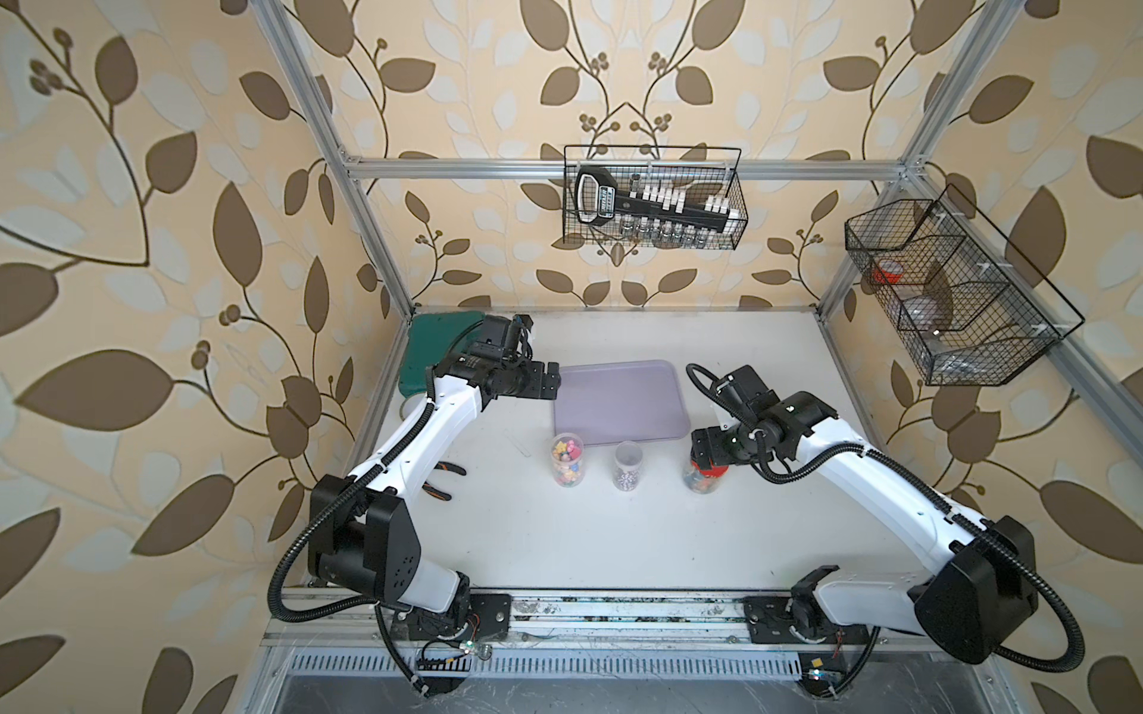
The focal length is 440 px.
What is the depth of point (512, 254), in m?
1.12
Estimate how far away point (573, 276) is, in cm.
117.8
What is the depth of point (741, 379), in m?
0.64
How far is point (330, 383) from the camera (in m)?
0.93
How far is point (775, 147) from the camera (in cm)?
90.9
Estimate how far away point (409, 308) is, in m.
1.25
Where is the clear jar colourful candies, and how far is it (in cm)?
(567, 448), 86.7 cm
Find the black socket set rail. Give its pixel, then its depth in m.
(648, 213), 0.868 m
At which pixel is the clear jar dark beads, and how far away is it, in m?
(627, 459), 0.865 m
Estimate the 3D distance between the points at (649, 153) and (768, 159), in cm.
25.3
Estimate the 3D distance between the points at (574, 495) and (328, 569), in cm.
51.8
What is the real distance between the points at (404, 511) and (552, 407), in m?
0.59
